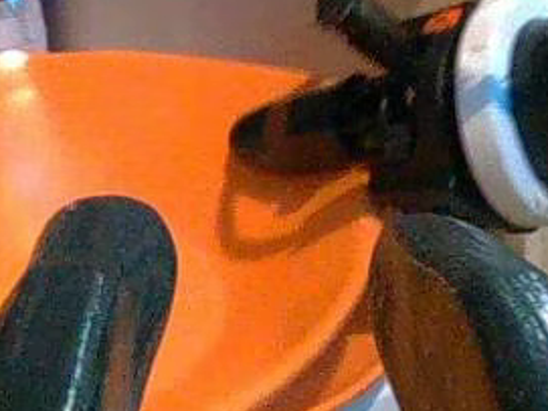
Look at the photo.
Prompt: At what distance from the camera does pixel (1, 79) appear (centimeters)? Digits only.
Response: 34.9

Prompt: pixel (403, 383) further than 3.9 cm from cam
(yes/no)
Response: yes

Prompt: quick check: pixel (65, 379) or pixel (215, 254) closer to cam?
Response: pixel (65, 379)

